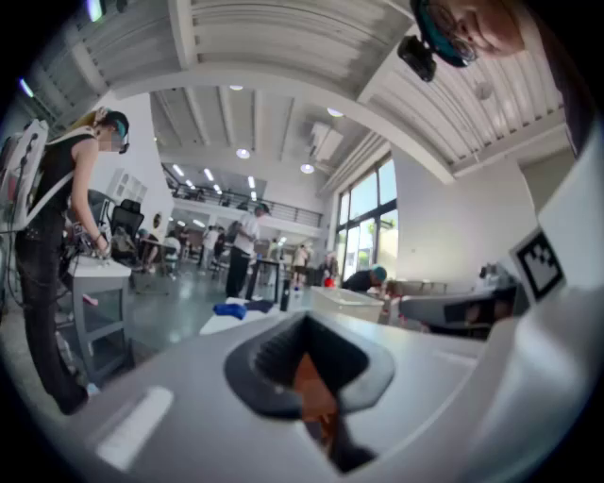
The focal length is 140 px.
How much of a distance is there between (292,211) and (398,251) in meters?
5.261

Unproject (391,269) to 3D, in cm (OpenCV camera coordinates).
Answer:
(205.0, 62.9, 294.2)

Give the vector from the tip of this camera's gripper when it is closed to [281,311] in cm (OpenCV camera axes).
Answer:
(-11.8, 31.4, 58.9)

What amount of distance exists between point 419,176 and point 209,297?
430.5 cm

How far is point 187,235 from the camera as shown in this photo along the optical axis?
445.7cm

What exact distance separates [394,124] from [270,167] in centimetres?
655.8

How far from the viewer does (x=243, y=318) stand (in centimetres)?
52.3

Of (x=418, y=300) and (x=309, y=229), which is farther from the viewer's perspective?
(x=309, y=229)

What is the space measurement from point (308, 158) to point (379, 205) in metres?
4.404

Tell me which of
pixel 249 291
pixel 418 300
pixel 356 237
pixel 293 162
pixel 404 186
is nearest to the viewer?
pixel 418 300

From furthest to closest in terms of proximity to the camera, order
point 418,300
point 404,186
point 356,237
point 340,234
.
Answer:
point 340,234 → point 356,237 → point 404,186 → point 418,300

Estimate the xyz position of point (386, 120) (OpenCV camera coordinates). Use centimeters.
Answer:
(92.2, -134.5, 113.2)

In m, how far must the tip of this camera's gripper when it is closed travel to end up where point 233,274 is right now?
2.088

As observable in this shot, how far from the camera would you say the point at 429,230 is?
6.323 feet

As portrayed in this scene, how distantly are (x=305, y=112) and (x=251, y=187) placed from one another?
457.8cm

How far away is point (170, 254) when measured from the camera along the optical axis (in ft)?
8.843

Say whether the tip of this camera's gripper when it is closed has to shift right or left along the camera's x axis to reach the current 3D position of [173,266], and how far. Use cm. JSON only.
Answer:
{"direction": "left", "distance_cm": 332.5}

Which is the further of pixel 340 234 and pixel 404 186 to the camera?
pixel 340 234

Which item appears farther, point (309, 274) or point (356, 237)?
point (309, 274)

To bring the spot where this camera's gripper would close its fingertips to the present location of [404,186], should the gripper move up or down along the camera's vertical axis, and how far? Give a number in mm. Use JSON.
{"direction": "up", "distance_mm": 1268}

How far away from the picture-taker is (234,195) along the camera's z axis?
6608 mm

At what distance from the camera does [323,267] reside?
212.39 inches

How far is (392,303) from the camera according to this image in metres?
1.811

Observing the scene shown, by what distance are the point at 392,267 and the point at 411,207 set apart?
1.401 meters

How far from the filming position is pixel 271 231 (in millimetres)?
7038

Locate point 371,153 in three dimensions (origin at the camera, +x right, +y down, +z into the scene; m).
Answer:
(2.171, -2.816, 3.790)

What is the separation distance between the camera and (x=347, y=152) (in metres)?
4.961
